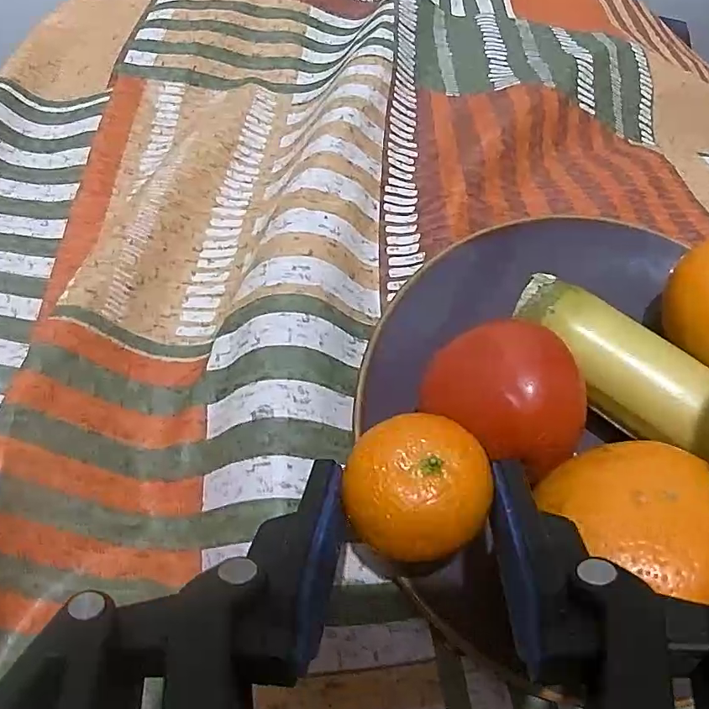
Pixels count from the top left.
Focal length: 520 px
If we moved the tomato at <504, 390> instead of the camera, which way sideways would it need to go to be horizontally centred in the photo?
Left
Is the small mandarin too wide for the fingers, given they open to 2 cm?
Yes
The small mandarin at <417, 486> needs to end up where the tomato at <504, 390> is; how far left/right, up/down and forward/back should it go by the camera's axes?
Right: 2.2 cm, then up: 1.7 cm, then forward: 2.8 cm
